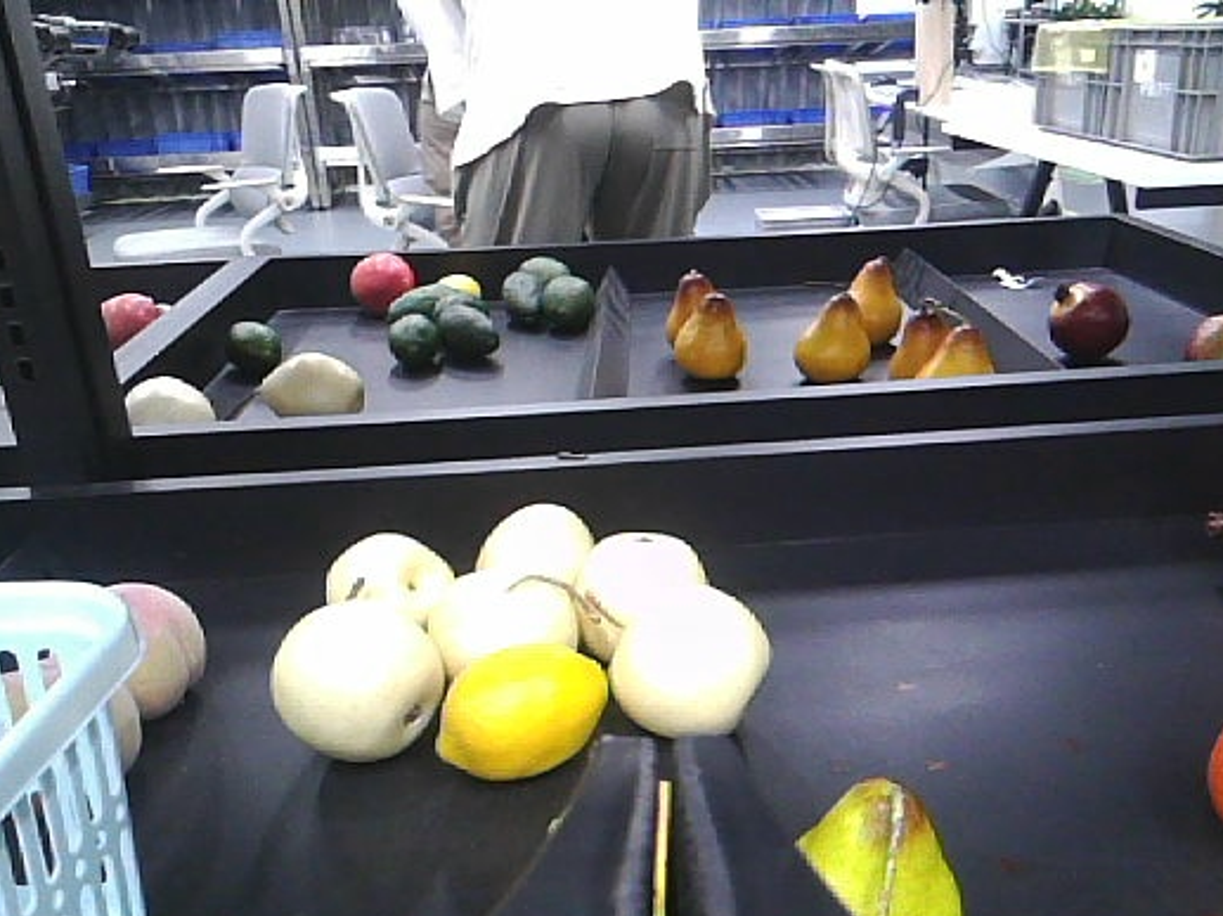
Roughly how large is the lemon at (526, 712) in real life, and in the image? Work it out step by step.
Physical size ≈ 8.1 cm
Opposite edges: (441, 712), (602, 712)
Apparent size = 602 - 441 = 161 px
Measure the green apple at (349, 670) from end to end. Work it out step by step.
Physical size ≈ 8.5 cm
Opposite edges: (299, 620), (415, 736)
Apparent size = sqrt((415 - 299)^2 + (736 - 620)^2) = 164 px
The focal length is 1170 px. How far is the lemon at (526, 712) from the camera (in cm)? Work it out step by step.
Distance = focal length * physical size / apparent size = 1170 * 8.1 / 161 = 58.9 cm
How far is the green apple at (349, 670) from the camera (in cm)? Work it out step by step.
Distance = focal length * physical size / apparent size = 1170 * 8.5 / 164 = 60.6 cm
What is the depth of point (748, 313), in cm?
147.9
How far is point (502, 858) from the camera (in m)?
0.547
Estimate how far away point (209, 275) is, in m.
1.555
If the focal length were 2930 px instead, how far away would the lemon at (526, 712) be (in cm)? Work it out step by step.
Distance = focal length * physical size / apparent size = 2930 * 8.1 / 161 = 147.4 cm
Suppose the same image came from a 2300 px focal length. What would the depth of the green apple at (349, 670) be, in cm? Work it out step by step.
Distance = focal length * physical size / apparent size = 2300 * 8.5 / 164 = 119.2 cm
